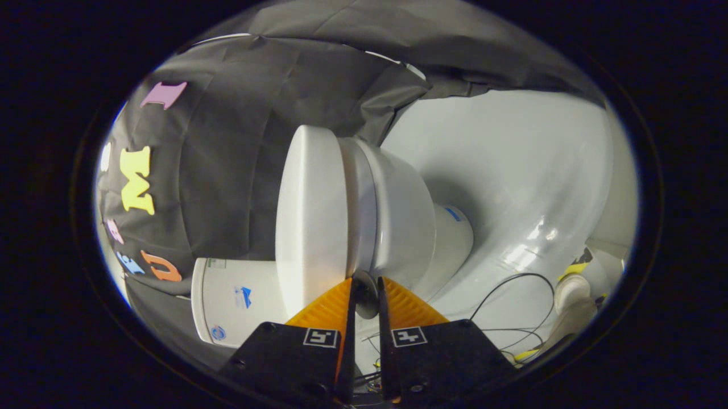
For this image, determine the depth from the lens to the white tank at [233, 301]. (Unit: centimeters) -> Around 32.2cm.
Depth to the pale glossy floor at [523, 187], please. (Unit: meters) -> Its depth is about 0.371m.
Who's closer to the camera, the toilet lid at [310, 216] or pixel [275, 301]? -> The toilet lid at [310, 216] sits closer.
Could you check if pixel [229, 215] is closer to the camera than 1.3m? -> Yes
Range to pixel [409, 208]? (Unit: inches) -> Around 7.7in.
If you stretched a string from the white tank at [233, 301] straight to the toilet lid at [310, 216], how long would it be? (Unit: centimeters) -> approx 46.7cm
